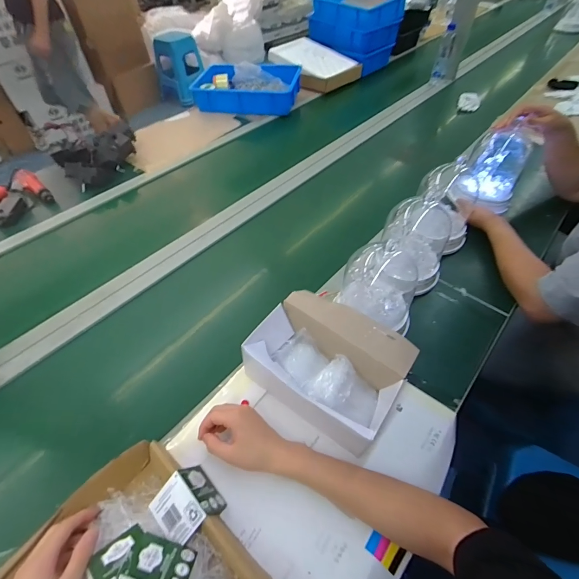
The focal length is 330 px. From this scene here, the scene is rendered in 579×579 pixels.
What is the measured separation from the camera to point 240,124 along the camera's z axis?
131.5 cm

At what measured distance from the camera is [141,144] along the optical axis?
114.9cm

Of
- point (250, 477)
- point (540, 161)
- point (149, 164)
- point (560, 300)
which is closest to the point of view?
point (250, 477)

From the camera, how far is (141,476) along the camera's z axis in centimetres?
48.3

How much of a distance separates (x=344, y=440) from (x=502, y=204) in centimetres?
71.0

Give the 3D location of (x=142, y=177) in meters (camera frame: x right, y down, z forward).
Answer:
(-0.485, -0.369, 1.073)

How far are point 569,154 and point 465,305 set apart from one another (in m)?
0.558

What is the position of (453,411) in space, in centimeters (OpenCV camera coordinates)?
(27.3, 20.3, 54.1)

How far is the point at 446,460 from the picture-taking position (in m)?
0.491

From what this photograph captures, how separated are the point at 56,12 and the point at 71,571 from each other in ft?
9.019

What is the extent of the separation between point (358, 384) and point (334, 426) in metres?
0.075

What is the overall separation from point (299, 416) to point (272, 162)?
1188 mm

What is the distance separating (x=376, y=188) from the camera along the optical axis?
148.8 cm

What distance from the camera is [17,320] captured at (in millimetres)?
939

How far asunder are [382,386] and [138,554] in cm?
38.4

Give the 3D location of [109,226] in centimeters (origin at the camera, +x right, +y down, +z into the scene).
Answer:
(-59.3, -20.9, 107.4)

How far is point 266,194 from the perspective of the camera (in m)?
0.969

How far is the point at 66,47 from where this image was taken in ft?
6.798

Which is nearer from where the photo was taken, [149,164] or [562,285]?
[562,285]

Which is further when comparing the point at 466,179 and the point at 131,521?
the point at 466,179

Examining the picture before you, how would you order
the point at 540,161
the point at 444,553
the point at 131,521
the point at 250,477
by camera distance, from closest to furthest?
the point at 444,553 < the point at 131,521 < the point at 250,477 < the point at 540,161

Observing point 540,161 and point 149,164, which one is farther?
point 149,164

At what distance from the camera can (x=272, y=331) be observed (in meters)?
0.564
